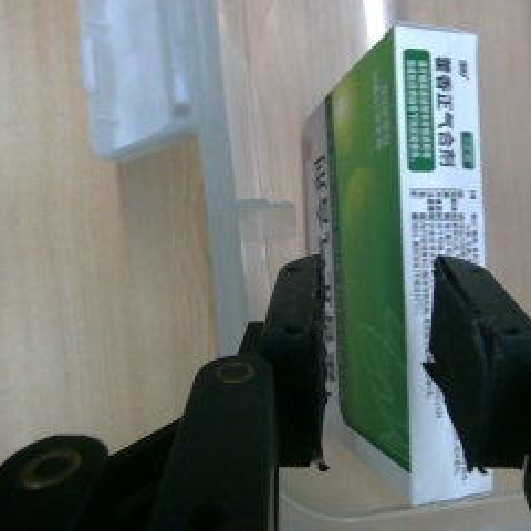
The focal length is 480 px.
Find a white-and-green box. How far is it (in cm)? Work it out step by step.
Location: (392, 160)
Edge pixels: (387, 36), (407, 498)
Size in the image = √((407 − 387)² + (498 − 36)²) = 462 px
Actual size ≈ 13.8 cm
Distance = focal length × actual size / size in the image = 480 × 13.8 / 462 = 14.3 cm
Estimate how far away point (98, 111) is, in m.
0.17
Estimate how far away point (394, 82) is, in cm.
14.1
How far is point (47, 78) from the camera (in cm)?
22.8
